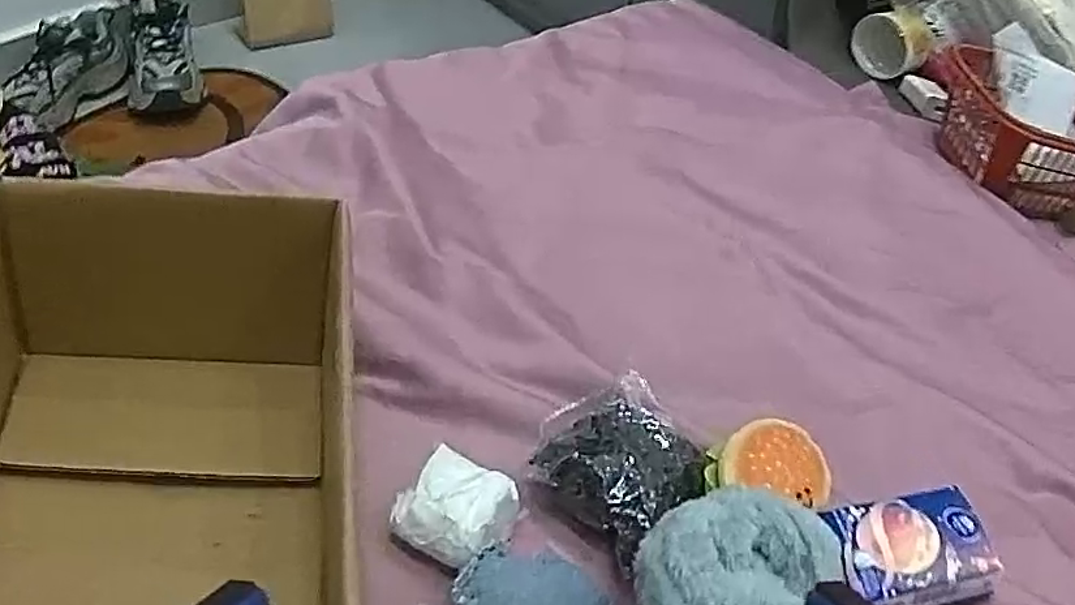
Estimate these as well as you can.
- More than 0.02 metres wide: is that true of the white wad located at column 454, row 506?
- Yes.
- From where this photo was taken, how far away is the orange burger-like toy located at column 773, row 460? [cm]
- Roughly 37.5 centimetres.
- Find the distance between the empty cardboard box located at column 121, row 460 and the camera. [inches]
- It's about 13.6 inches away.
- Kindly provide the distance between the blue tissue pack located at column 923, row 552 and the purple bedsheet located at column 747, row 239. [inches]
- Just about 8.6 inches.
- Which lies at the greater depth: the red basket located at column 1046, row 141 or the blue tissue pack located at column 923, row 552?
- The red basket, by depth.
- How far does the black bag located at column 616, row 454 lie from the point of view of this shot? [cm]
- About 38.2 centimetres.
